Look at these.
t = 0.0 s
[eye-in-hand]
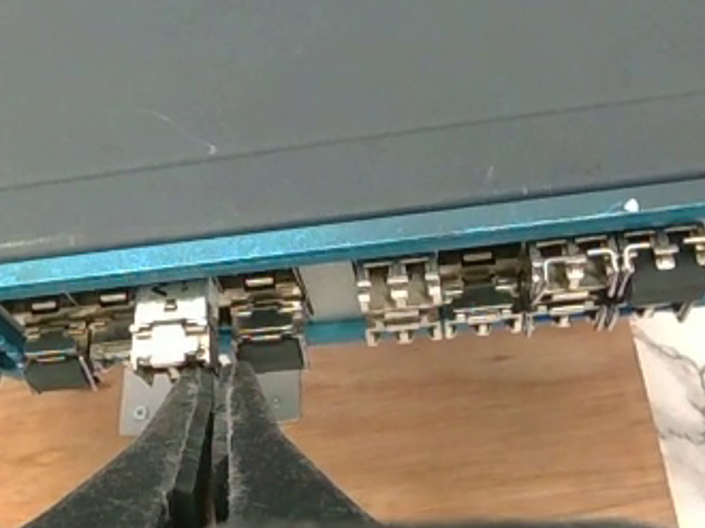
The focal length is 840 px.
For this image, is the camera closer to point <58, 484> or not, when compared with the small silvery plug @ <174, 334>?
No
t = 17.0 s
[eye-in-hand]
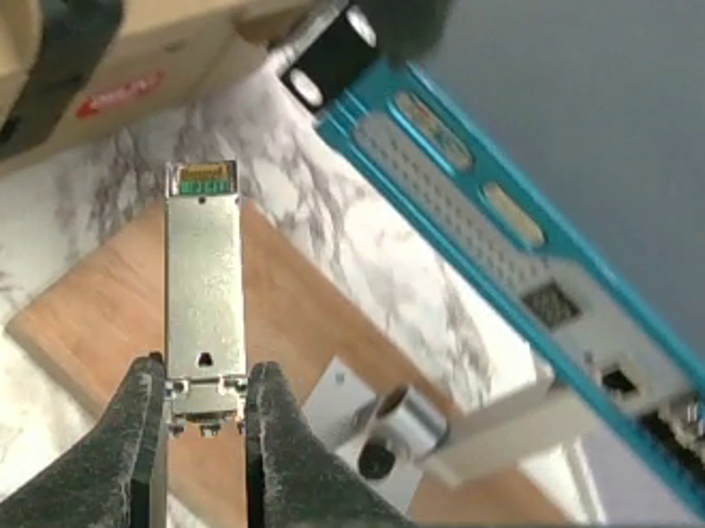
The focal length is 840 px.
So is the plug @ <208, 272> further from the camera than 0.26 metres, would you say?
No
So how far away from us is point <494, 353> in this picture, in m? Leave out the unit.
0.749
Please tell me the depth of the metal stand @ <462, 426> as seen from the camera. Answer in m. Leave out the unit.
0.522
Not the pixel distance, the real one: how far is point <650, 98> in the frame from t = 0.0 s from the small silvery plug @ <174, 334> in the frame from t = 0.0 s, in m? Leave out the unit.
0.089
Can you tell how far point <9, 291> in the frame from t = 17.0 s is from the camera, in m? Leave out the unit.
0.486
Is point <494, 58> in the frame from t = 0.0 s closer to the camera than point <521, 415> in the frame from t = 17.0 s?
Yes
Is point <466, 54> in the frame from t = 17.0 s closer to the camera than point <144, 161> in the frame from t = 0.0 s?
No
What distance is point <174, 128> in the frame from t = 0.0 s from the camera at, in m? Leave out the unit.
0.155
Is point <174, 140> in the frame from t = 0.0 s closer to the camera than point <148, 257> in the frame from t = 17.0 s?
Yes
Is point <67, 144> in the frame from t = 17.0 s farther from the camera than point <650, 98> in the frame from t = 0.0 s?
Yes
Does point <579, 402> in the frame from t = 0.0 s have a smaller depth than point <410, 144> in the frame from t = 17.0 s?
No
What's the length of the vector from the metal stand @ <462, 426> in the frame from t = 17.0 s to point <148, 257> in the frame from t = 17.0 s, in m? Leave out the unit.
0.229
